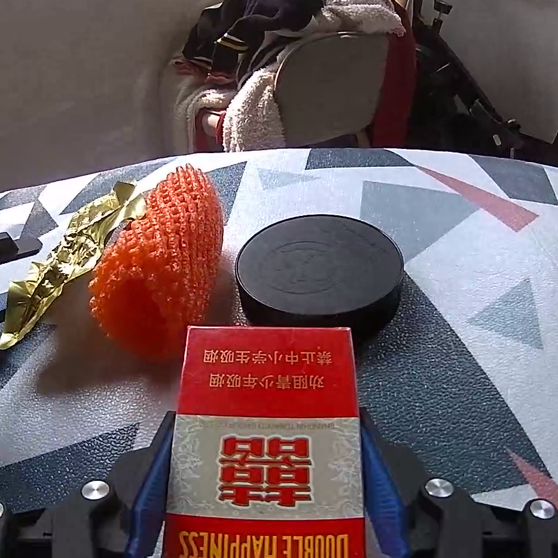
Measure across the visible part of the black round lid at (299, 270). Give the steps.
True span ≈ 9.0 cm
Edges: (236, 258), (401, 289)
Span in pixels = sqrt((401 - 236)^2 + (289 - 258)^2) = 168 px
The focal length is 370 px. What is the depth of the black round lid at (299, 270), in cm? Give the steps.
Depth = focal length * true span / span in pixels = 370 * 9.0 / 168 = 19.8 cm
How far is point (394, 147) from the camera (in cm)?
77.4
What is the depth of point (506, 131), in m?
0.56
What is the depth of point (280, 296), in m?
0.18
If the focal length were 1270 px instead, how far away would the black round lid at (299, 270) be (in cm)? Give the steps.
Depth = focal length * true span / span in pixels = 1270 * 9.0 / 168 = 68.0 cm
